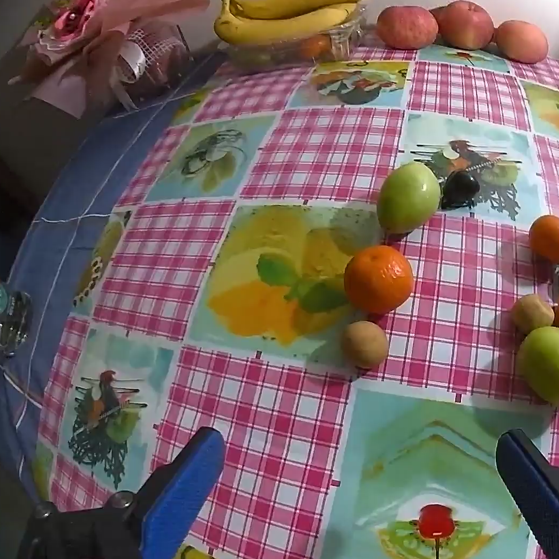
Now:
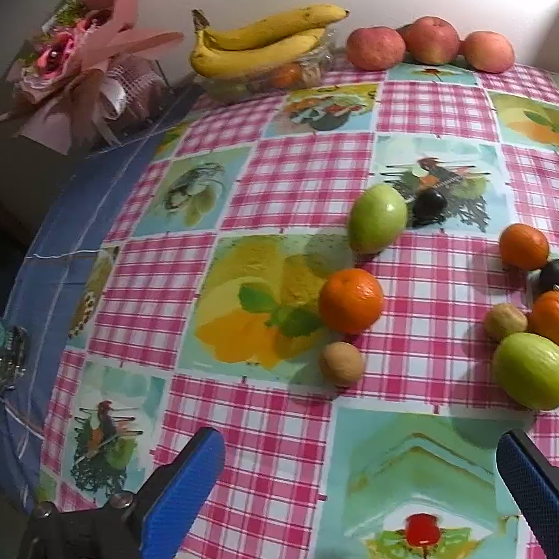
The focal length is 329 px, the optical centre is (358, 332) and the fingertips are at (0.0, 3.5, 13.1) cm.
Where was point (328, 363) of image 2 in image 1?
[350, 342]
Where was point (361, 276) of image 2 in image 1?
[392, 254]
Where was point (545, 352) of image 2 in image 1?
out of view
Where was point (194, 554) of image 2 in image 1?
[195, 536]
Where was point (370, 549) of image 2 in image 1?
[382, 538]
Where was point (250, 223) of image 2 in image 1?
[272, 192]
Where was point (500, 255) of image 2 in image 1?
[530, 246]
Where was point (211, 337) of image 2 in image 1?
[225, 308]
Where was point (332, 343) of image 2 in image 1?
[355, 322]
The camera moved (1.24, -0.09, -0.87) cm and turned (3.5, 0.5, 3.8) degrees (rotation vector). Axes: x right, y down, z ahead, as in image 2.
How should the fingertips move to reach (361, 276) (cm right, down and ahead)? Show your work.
In image 1: (392, 254)
Lens distortion: small
Corrected for the turn = (392, 254) rotated by (-3.5, -0.5, -3.8) degrees = (384, 273)
Disparity in x = 384 − 361 = 23 px
Pixels from centre = 384 − 358 = 26 px
Depth = (focal length × move right − pixels from centre × move ahead) ÷ disparity = (329 × 1.24 − 26 × (-0.87)) ÷ 23 = (407.96 − (-22.62)) ÷ 23 = 430.58 ÷ 23 = 18.7 cm
Right of the camera = (x − centre x) × depth ÷ focal length = (361 − 358) × 18.7 ÷ 329 = 0.2 cm
Down from the camera = (y − centre y) × depth ÷ focal length = (276 − 332) × 18.7 ÷ 329 = -3.2 cm
From the fingertips = (right, down, depth) − fingertips = (0.2, -3.2, 18.7) − (0.0, 3.5, 13.1) = (0.2, -6.7, 5.6) cm
Between the fingers? no
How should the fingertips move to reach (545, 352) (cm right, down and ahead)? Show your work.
In image 1: out of view, so can't triangulate
Depth ≈ 15.6 cm
Right of the camera ≈ 10.1 cm
Down from the camera ≈ 1.1 cm
From the fingertips = (right, down, depth) − fingertips = (10.1, 1.1, 15.6) − (0.0, 3.5, 13.1) = (10.1, -2.4, 2.5) cm
Between the fingers? no
